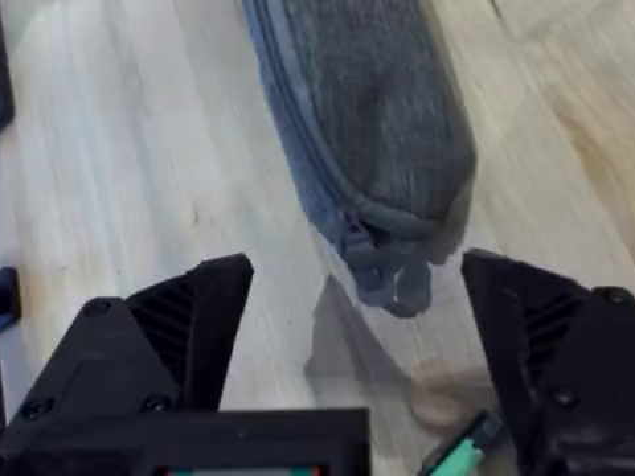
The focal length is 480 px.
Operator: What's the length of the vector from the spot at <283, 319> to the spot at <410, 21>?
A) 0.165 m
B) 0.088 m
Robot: A
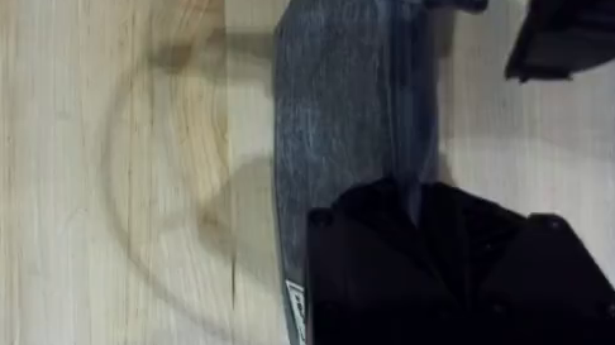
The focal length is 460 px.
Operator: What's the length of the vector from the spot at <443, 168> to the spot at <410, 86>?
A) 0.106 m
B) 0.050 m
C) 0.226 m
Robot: A
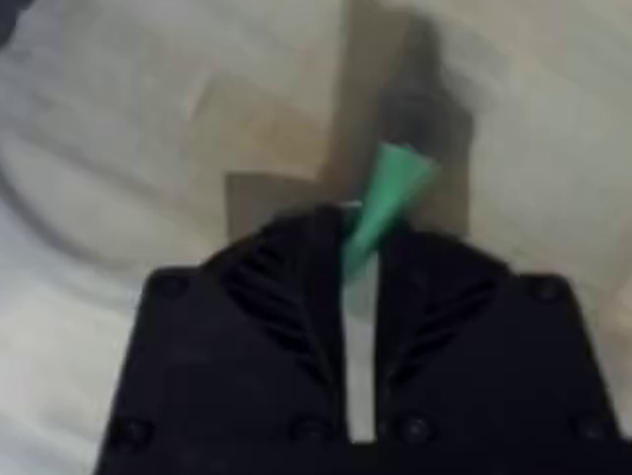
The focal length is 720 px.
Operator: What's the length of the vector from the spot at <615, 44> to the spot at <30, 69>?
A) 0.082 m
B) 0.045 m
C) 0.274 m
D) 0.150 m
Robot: D
